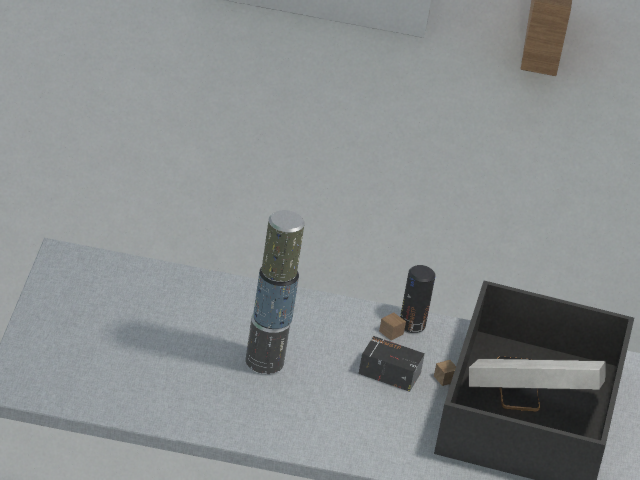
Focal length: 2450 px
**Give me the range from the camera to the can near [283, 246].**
4.45m.

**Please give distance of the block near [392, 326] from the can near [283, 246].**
0.39m.

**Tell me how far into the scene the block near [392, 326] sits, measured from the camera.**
4.74m.

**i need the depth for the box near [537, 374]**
4.55m.

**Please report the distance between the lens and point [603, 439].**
4.42m.

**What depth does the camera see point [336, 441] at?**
4.50m.

